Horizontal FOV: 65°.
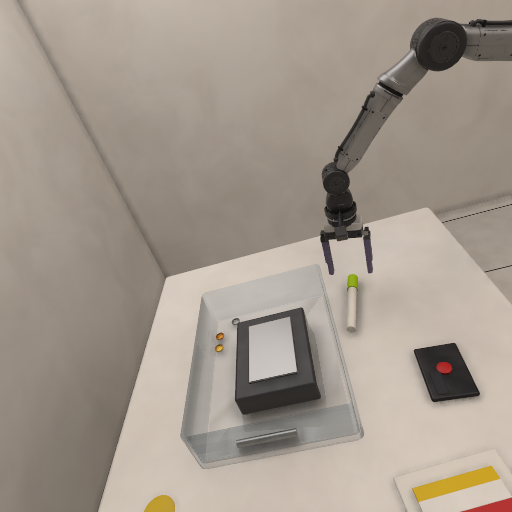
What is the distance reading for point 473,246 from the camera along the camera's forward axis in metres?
2.089

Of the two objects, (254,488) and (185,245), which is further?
(185,245)

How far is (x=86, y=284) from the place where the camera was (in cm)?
175.2

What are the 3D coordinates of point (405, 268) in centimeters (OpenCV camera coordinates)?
(37.5, 3.1, 101.0)

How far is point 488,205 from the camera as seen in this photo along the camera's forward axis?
2339 mm

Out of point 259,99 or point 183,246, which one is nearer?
point 259,99

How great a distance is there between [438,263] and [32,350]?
1282mm

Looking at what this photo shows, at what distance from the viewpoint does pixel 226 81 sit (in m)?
2.000

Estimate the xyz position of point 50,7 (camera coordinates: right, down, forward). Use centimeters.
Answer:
(-92.8, -112.2, 181.9)

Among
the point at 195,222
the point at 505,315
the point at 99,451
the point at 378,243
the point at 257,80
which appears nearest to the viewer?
the point at 505,315

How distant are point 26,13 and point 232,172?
46.79 inches

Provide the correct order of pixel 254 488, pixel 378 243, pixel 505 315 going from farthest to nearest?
pixel 378 243 → pixel 505 315 → pixel 254 488

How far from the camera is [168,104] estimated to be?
80.87 inches

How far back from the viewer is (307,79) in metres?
2.001

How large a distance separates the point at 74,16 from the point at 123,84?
0.337 meters

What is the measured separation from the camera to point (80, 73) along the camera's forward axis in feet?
6.459

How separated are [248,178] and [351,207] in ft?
4.790

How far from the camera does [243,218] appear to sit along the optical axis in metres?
2.414

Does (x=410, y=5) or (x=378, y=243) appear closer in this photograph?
(x=378, y=243)

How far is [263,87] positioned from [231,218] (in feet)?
2.484

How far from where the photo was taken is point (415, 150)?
2206mm

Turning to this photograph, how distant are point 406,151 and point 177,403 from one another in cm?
188.8

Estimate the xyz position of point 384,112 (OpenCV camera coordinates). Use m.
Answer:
(0.238, -0.266, 0.747)
